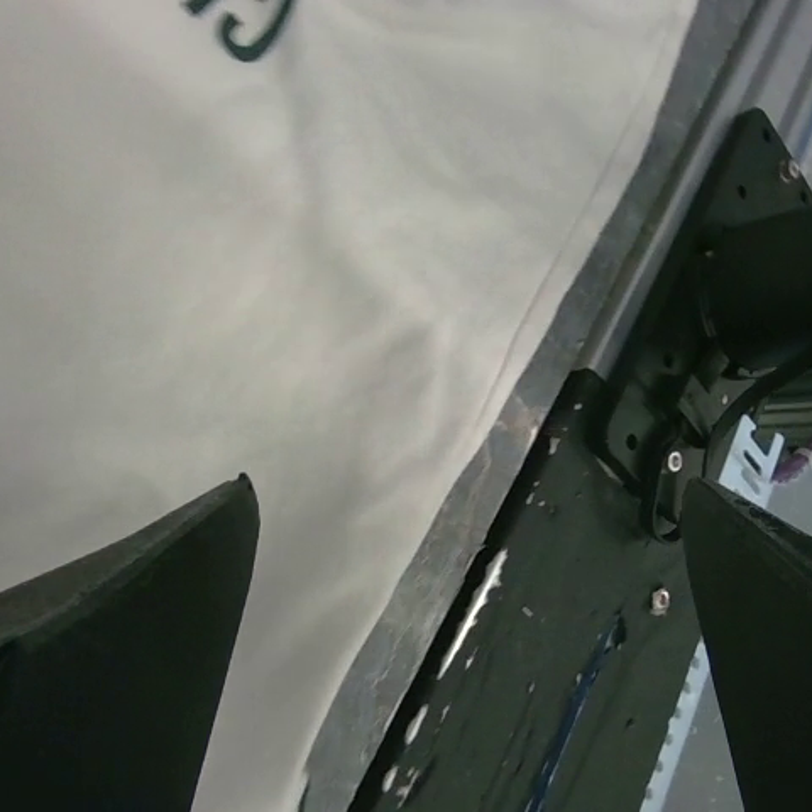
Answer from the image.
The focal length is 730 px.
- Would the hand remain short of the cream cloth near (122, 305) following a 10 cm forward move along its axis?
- no
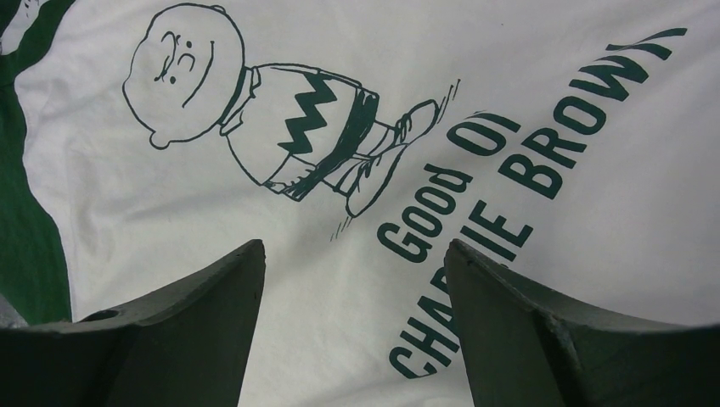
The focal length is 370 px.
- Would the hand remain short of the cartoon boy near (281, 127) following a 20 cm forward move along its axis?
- no
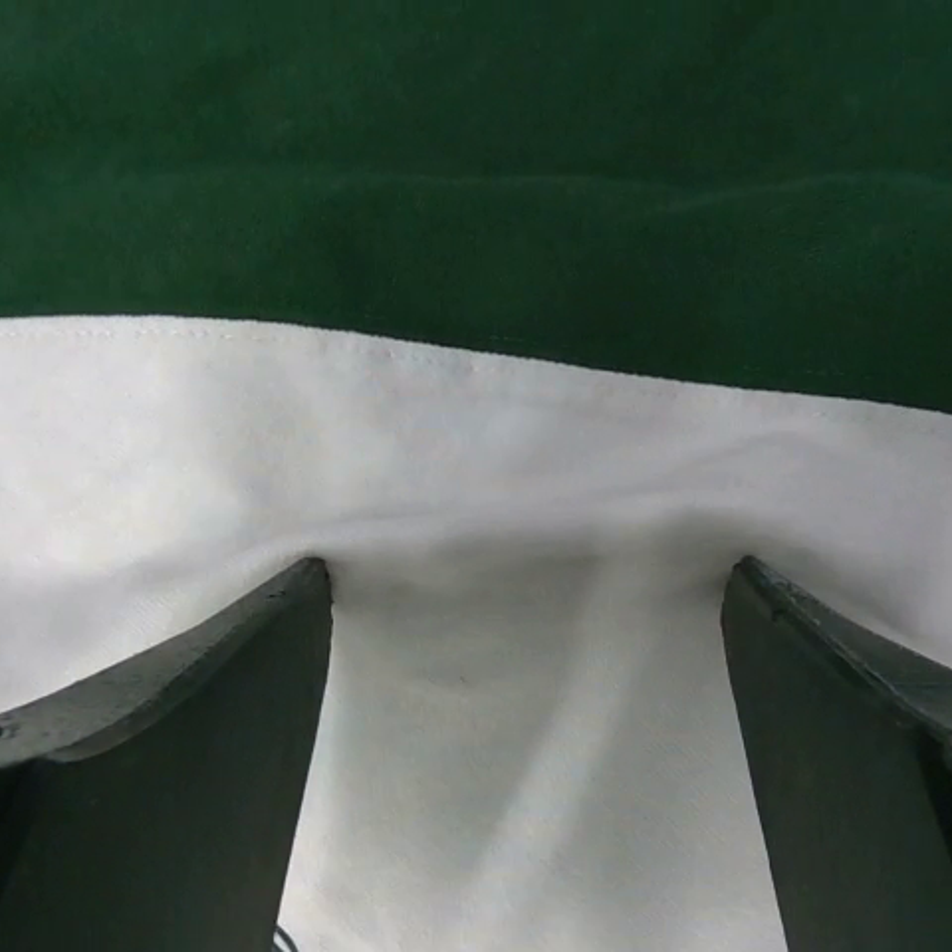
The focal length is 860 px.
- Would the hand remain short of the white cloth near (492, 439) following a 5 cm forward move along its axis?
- no
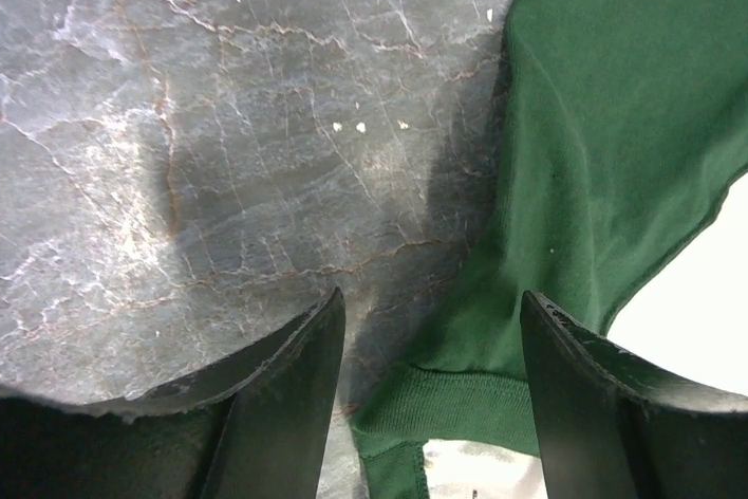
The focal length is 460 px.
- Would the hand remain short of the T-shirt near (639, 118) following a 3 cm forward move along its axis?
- yes
